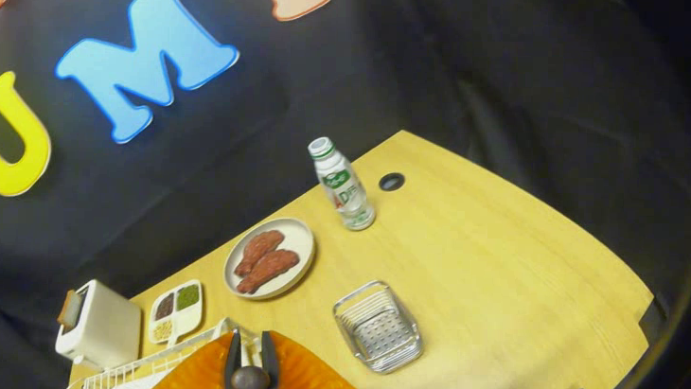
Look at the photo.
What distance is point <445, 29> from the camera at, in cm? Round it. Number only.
66
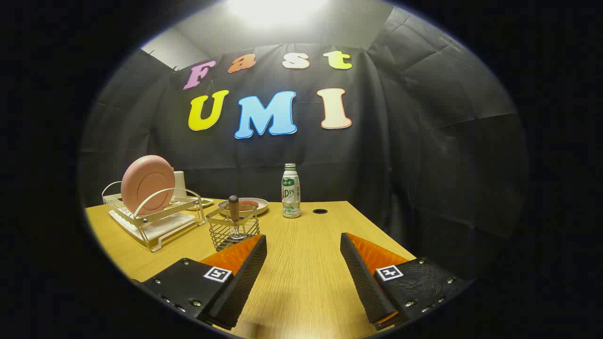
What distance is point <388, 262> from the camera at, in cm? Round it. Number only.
8
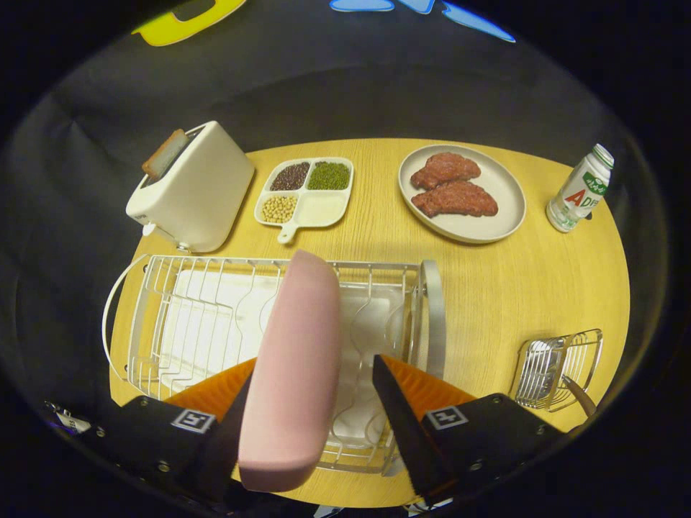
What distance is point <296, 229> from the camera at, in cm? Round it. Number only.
33
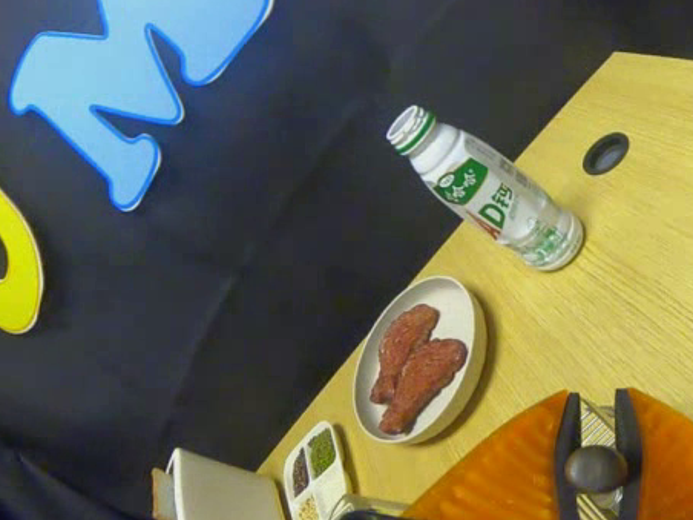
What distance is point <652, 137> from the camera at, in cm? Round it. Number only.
40
